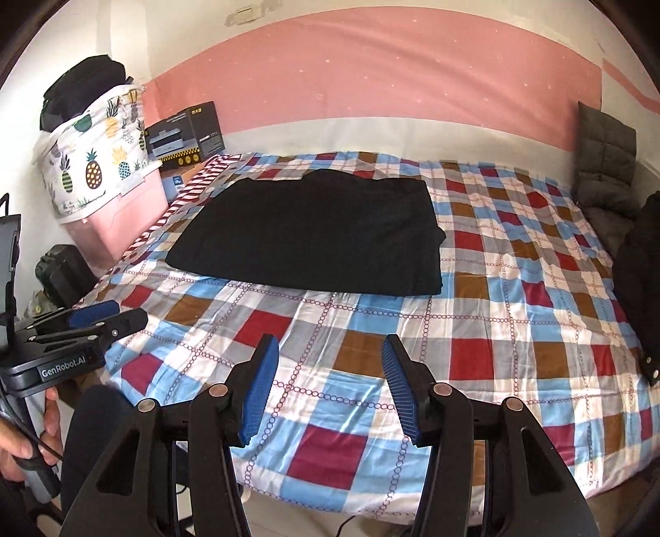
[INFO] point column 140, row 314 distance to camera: 0.157 metres
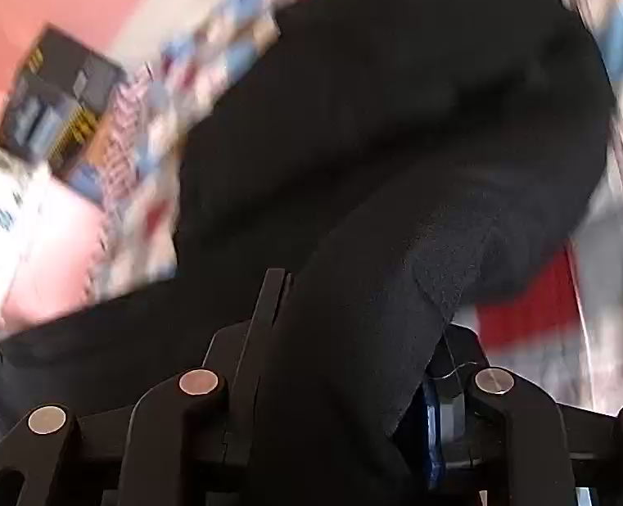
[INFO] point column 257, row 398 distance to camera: 0.085 metres
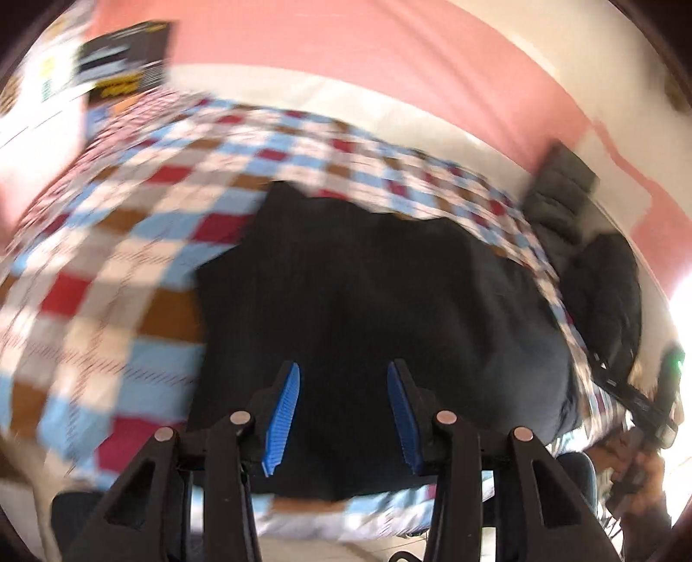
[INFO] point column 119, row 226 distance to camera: 0.260 metres
